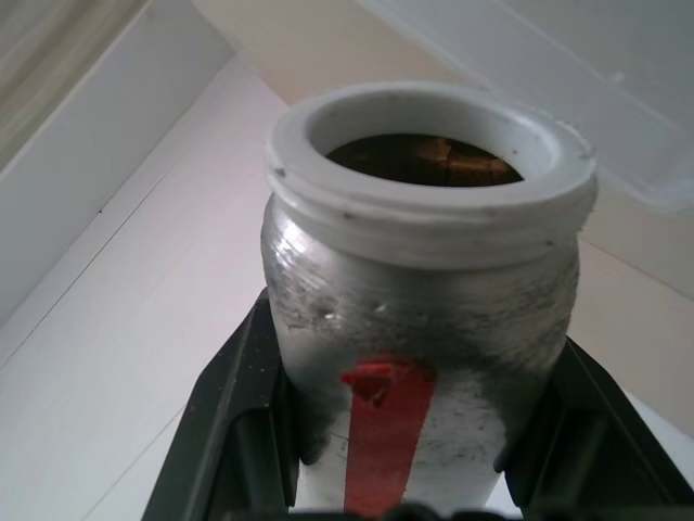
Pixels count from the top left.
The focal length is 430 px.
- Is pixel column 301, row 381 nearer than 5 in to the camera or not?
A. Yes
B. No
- A
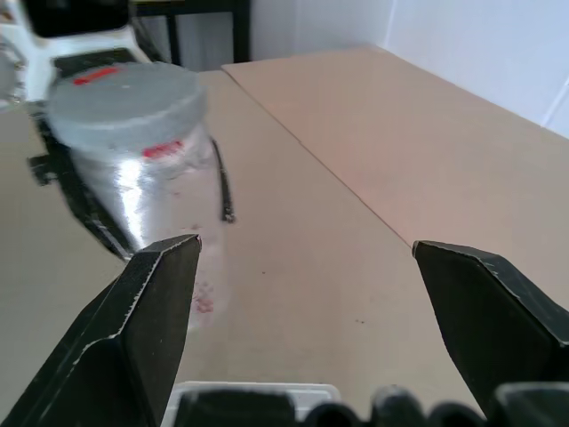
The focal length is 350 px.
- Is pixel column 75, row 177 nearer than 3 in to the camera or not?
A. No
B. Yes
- A
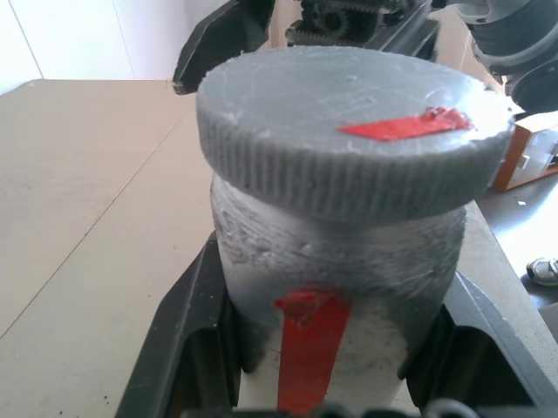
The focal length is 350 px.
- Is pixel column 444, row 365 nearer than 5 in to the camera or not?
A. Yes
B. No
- A
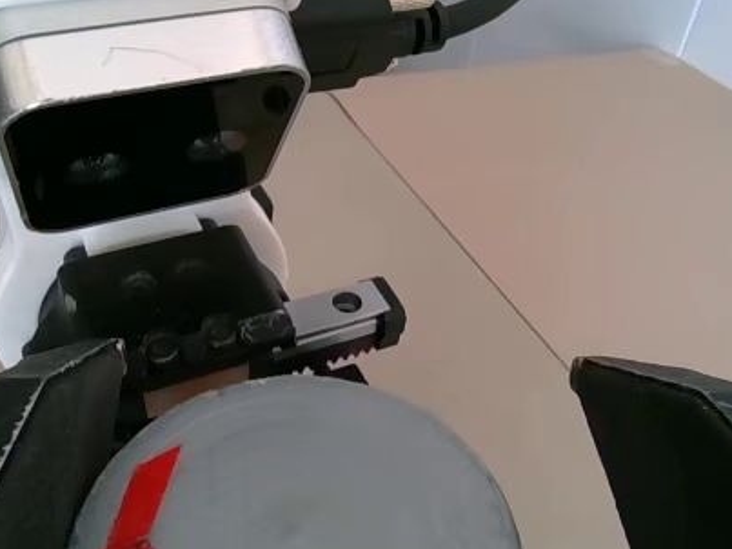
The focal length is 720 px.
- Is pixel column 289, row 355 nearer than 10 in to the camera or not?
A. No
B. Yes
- B
